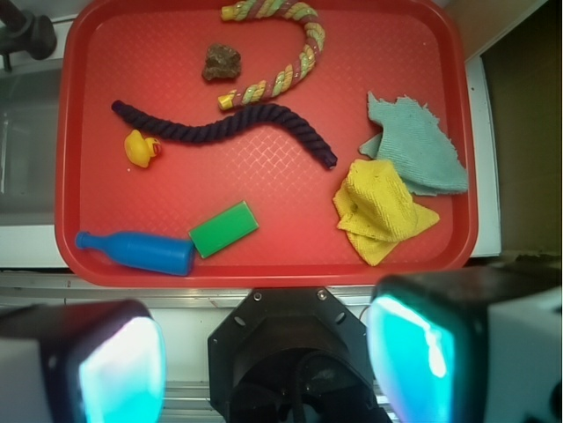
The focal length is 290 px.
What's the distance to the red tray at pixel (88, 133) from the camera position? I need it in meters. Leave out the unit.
0.28
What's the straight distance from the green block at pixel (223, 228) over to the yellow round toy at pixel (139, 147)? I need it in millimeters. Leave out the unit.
107
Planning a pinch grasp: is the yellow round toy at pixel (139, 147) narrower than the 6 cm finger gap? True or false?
True.
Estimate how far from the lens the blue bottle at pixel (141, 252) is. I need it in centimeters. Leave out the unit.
25
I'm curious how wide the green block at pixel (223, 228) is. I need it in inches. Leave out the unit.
1
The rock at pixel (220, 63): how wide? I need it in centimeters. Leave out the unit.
4
